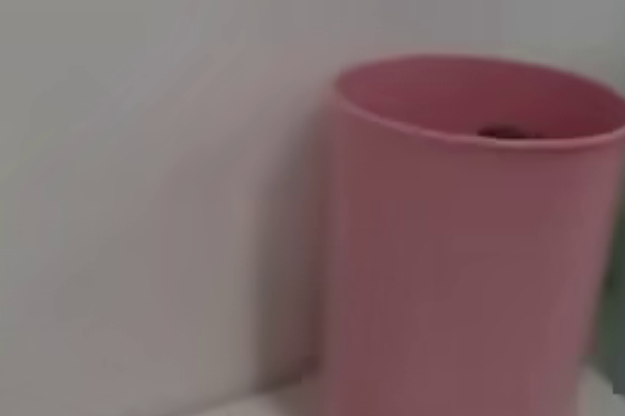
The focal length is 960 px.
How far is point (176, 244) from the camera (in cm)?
56.1
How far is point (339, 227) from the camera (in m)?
0.51
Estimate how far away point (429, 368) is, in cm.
49.6
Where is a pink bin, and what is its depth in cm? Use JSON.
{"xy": [468, 244], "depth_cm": 46.5}
